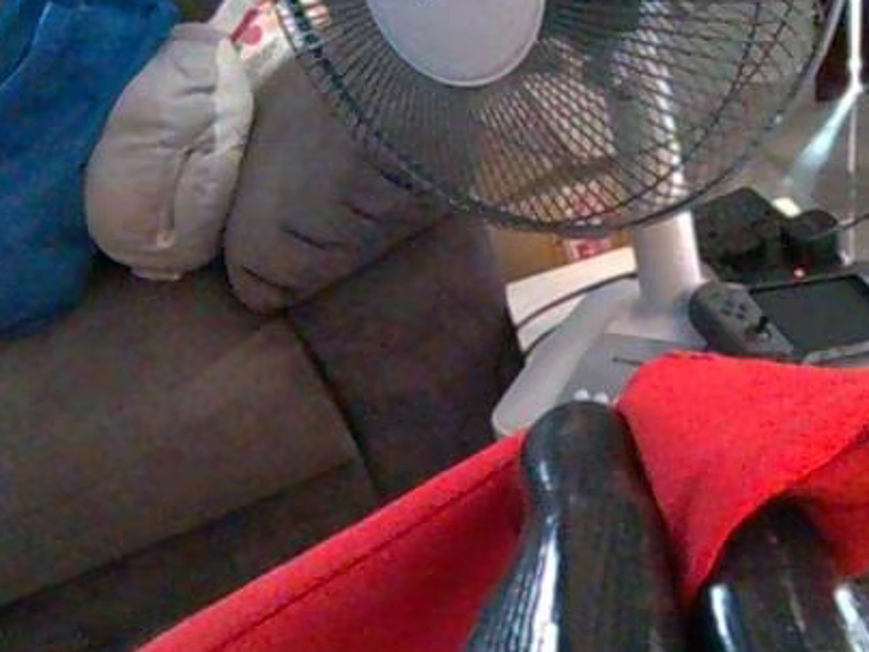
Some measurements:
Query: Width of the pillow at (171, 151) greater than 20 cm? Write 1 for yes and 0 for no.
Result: 0
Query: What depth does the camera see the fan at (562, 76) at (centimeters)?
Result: Maybe 45.5 cm.
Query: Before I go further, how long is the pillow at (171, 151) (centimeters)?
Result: About 24.9 cm, I think.
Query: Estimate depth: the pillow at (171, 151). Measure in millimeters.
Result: 792 mm from the camera.
